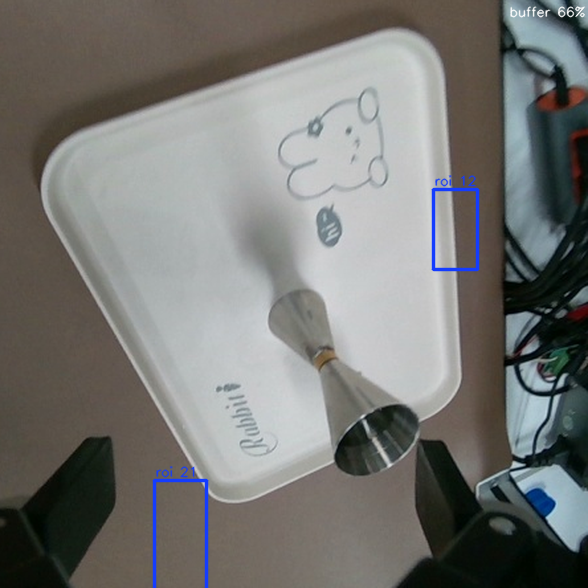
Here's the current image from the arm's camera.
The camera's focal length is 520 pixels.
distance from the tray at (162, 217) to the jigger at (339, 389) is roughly 13.2 centimeters
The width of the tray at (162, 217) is 22.2 centimeters.
